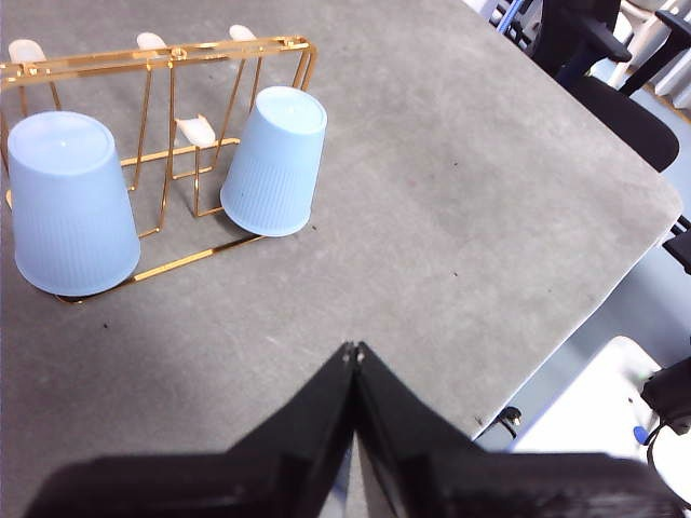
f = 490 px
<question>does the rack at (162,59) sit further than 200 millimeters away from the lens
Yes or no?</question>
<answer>yes</answer>
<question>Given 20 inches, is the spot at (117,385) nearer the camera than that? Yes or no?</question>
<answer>yes</answer>
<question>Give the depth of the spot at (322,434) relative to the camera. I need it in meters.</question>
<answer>0.085 meters</answer>
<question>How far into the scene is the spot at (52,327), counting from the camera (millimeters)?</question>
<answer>377 millimeters</answer>
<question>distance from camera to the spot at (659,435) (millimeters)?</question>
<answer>513 millimeters</answer>
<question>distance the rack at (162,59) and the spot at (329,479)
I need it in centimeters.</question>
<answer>31.6 centimeters</answer>
